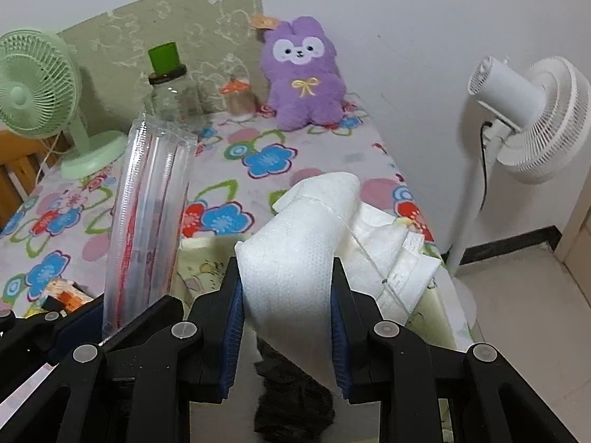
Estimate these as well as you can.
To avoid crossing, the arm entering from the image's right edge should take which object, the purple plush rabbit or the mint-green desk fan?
The purple plush rabbit
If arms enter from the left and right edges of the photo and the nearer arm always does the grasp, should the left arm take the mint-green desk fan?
Yes
